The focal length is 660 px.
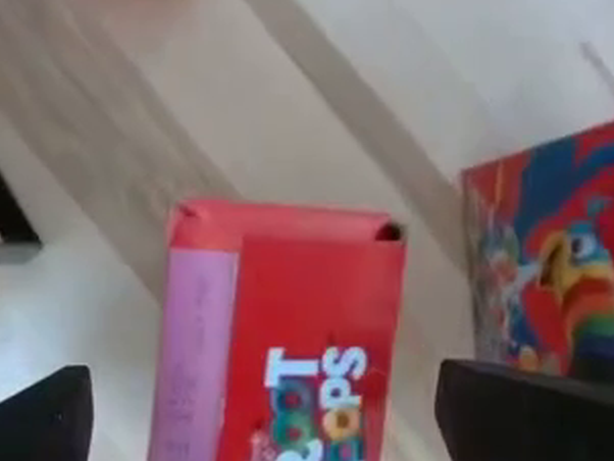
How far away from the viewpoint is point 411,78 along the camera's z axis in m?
0.256

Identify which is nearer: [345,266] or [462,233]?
[345,266]

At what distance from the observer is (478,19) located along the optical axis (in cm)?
26.2

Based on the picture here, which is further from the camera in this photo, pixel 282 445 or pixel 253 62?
pixel 253 62

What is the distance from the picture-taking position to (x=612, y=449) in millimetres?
73

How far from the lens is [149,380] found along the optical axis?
0.231 meters

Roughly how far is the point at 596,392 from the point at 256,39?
0.190 metres

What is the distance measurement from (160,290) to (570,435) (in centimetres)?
17.6

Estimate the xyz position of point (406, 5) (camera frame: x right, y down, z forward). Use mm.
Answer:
(35, -82, 257)

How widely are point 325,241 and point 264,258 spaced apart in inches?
0.45

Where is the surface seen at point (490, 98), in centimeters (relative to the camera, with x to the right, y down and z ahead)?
(6.6, -4.8, 26.1)

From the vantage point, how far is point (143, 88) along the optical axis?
237mm

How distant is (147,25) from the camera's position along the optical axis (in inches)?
9.40

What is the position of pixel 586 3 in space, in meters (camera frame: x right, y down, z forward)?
(0.102, -0.084, 0.271)

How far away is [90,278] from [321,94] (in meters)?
0.107

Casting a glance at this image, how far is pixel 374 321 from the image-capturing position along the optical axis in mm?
121

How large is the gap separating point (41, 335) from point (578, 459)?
0.636 feet

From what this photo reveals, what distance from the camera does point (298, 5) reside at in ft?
0.819

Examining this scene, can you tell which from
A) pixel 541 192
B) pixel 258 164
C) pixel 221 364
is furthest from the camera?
pixel 258 164

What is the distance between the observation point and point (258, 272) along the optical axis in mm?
117

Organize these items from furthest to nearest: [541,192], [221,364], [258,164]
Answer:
[258,164], [541,192], [221,364]

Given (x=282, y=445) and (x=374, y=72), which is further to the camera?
(x=374, y=72)

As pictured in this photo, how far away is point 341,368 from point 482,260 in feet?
0.458
